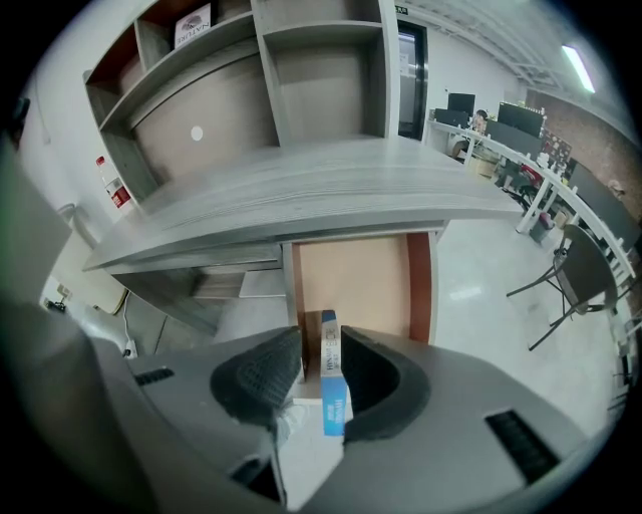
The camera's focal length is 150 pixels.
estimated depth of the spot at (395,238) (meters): 0.222
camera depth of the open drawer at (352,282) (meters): 0.224
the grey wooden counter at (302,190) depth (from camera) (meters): 0.130
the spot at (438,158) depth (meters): 0.188
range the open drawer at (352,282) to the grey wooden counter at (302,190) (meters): 0.152
